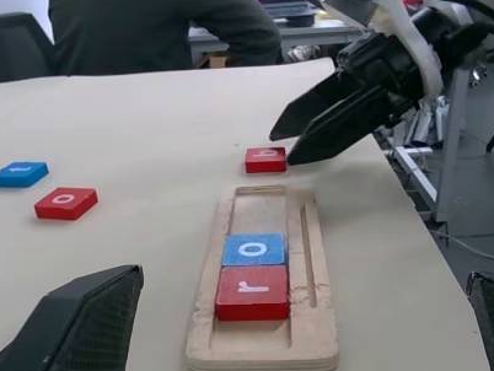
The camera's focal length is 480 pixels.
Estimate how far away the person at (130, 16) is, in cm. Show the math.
Physical size ≈ 47.1 cm
Opposite edges: (48, 16), (269, 16)
Size in the image = 269 - 48 = 221 px
Distance = focal length * physical size / size in the image = 480 * 47.1 / 221 = 102.3 cm
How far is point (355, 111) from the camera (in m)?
0.307
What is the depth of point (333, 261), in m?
0.246
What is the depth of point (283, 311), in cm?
20.2
